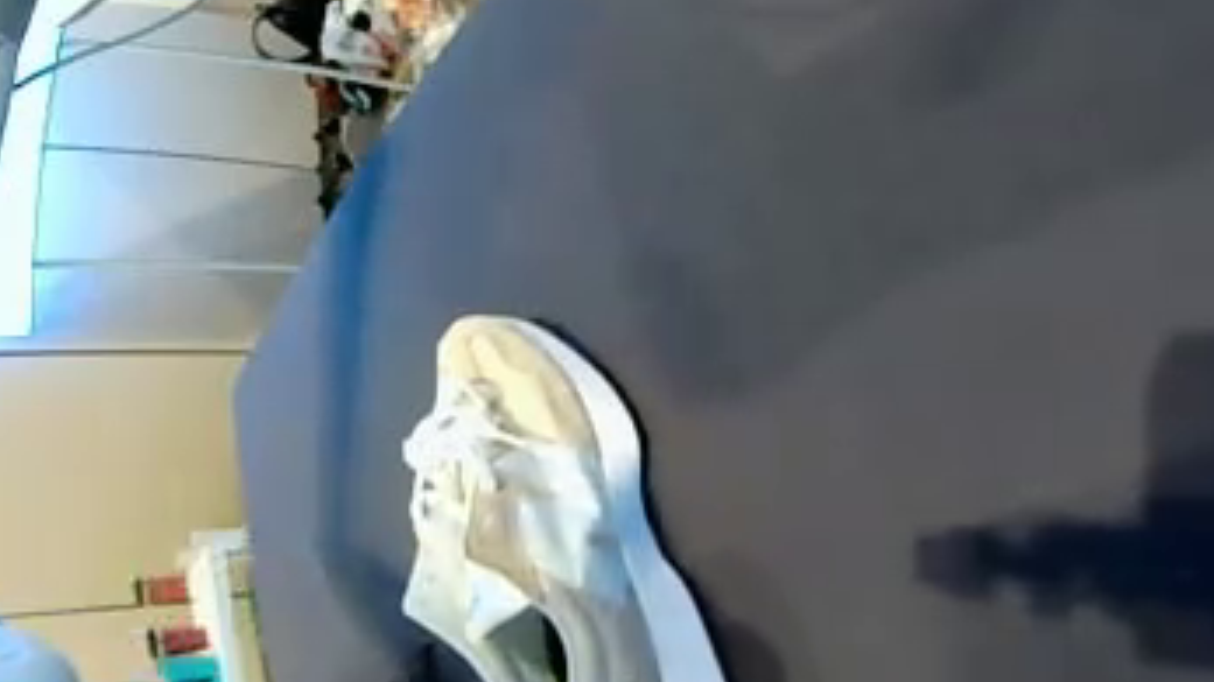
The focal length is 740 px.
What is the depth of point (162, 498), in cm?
214.1
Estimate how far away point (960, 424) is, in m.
0.263
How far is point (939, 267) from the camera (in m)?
0.266
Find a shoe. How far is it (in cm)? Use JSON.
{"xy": [530, 515], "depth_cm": 35.0}
